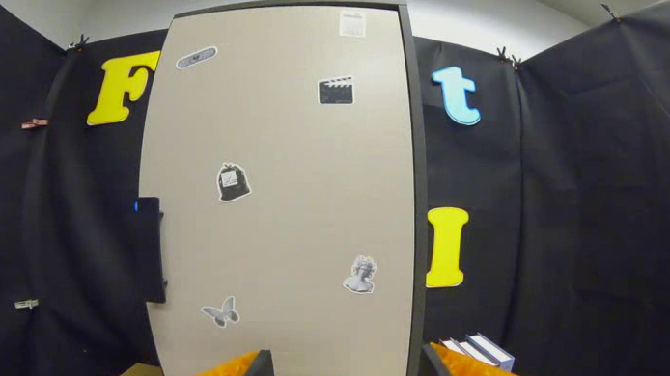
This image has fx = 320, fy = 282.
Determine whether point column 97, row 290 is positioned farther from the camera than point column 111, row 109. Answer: no
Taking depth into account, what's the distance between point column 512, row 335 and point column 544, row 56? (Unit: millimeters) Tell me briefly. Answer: Somewhere around 1466 mm.
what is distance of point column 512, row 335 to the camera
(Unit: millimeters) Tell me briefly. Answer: Looks like 1074 mm.
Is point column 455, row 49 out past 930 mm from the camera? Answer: yes
